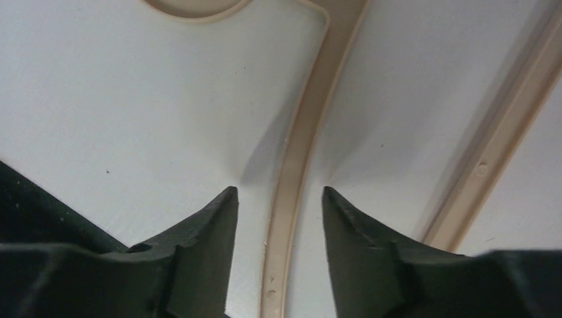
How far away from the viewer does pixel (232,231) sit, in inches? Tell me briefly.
From the viewpoint of this photo, pixel (232,231) is 5.2 inches away.
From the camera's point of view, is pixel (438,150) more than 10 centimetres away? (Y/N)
Y.
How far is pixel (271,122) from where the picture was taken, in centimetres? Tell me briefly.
Looking through the camera, pixel (271,122) is about 15.3 centimetres away.
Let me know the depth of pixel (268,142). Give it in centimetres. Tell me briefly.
Seen from the camera, pixel (268,142) lies at a depth of 15.5 centimetres.
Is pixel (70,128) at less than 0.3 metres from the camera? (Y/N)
Y.
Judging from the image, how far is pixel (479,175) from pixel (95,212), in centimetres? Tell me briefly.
Between pixel (479,175) and pixel (95,212), the distance is 21.7 centimetres.
